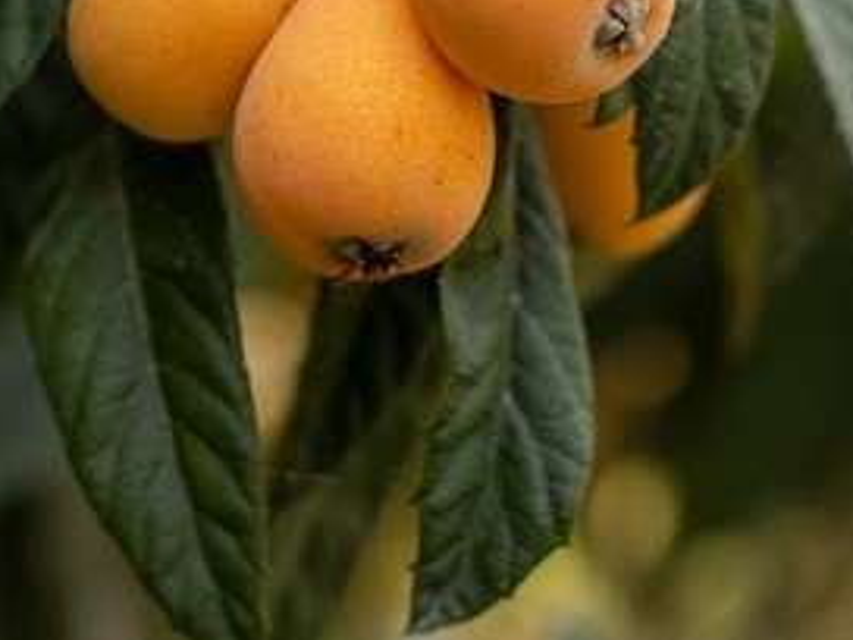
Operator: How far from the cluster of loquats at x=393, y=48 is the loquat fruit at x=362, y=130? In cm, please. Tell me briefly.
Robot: About 1.3 cm, straight-line.
